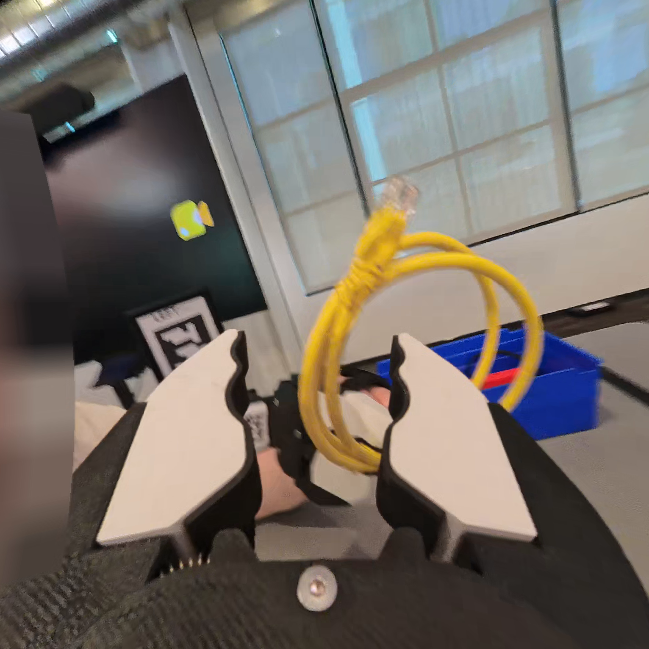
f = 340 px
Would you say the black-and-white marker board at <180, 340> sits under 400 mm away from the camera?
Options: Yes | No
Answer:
No
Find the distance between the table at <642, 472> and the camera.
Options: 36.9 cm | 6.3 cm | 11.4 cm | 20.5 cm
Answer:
36.9 cm
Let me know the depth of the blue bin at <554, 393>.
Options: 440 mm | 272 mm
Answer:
440 mm
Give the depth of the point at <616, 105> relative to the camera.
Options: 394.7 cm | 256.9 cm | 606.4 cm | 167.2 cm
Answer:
256.9 cm
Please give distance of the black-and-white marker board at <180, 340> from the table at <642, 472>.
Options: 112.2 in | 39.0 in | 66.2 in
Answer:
39.0 in
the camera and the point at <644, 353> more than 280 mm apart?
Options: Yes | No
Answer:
Yes
